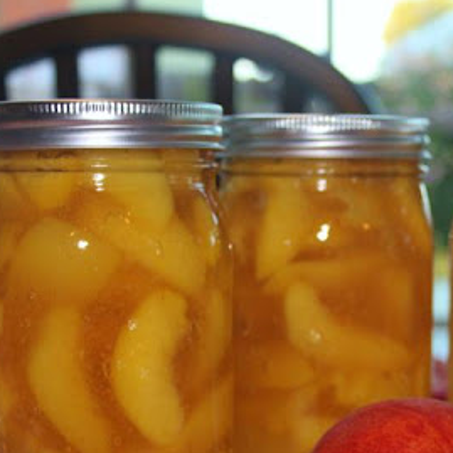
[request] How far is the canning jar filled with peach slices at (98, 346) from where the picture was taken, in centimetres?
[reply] It's roughly 69.0 cm from the lens.
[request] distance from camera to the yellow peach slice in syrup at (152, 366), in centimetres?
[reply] 69.9 cm or so.
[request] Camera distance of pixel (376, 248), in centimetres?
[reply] That's 77.5 cm.
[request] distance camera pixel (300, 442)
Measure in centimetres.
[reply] About 77.6 cm.
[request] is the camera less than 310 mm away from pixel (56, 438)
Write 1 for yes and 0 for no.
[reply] 0
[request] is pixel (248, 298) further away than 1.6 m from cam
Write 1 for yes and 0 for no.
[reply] 0
